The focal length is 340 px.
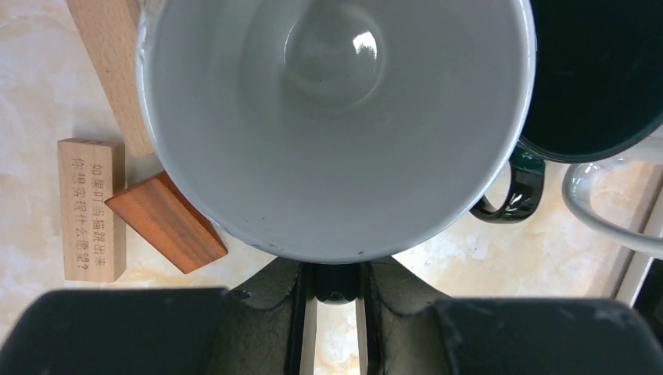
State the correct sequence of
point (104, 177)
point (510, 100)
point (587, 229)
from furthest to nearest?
point (587, 229), point (104, 177), point (510, 100)

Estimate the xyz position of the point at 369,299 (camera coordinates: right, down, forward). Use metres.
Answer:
(0.009, 0.030, 0.091)

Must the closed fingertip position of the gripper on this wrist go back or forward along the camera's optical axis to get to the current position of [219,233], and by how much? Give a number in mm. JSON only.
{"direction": "forward", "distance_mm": 50}

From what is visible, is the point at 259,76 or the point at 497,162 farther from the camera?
the point at 259,76

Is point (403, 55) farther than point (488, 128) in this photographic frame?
Yes

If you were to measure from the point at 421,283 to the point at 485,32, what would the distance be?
0.07 metres

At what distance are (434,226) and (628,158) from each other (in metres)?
0.15

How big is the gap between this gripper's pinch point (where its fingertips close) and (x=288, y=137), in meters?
0.05

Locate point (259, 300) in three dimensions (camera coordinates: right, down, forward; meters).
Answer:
(-0.016, 0.023, 0.068)

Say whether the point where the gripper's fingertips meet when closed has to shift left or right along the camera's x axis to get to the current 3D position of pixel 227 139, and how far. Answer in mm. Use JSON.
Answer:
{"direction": "left", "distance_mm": 33}

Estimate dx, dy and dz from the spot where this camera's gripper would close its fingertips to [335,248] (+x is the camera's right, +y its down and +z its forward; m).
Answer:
(-0.001, -0.003, -0.058)

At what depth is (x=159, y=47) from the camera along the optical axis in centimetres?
8.2

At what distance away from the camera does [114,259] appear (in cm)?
18.1

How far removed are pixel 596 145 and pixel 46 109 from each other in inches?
9.84

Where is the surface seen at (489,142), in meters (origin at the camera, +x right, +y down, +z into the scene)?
(0.040, -0.012, 0.087)

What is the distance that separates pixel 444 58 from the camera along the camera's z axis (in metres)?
0.10

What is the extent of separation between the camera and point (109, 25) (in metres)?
0.15

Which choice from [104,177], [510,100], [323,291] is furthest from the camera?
[104,177]

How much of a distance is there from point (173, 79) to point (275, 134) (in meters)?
0.04

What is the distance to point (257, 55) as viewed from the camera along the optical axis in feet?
0.39

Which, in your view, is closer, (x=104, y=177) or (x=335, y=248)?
(x=335, y=248)

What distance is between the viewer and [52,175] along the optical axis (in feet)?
0.58

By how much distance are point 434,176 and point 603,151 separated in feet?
0.25

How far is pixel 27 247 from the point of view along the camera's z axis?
185 mm

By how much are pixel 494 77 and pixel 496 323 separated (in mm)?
72

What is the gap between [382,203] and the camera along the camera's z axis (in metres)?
0.10

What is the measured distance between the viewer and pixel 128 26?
15.4 cm
